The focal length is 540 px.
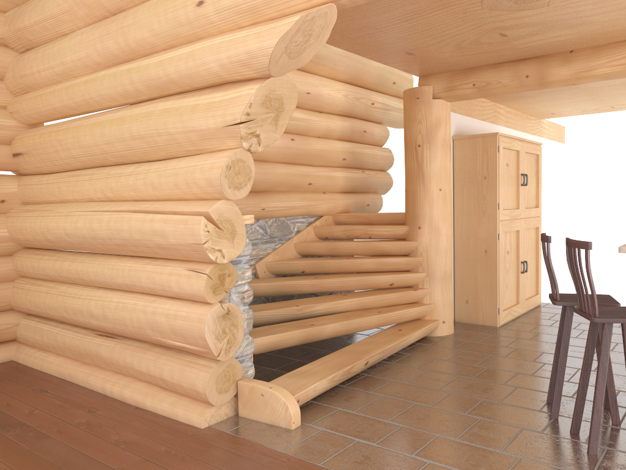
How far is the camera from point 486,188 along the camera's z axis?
266 inches

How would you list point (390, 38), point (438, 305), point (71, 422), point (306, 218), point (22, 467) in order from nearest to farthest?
point (22, 467)
point (71, 422)
point (390, 38)
point (438, 305)
point (306, 218)

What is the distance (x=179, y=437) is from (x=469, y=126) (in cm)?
561

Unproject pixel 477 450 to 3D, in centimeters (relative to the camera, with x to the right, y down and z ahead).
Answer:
(104, 136, 343)

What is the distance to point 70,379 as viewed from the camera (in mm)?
4980

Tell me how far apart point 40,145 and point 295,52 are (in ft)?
10.4

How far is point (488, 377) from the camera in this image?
15.9 feet

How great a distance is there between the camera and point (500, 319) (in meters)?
6.79

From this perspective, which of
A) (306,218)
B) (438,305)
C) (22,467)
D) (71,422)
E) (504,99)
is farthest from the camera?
(504,99)

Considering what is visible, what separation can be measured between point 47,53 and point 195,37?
2.02 m

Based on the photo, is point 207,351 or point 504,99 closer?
point 207,351

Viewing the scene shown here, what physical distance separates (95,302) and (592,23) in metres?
4.86

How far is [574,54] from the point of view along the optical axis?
17.4 ft

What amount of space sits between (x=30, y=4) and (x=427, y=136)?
4.32 meters

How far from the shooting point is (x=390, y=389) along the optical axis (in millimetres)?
4588

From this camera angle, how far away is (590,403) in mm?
4178

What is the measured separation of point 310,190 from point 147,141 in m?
2.73

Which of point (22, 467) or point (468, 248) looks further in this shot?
point (468, 248)

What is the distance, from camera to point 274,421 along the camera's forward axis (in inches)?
153

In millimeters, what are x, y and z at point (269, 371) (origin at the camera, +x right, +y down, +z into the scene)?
(-409, 1297, 5147)

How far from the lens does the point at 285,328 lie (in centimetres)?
491

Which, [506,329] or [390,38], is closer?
[390,38]

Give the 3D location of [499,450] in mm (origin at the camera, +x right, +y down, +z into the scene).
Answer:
(1180, 1362, 3435)
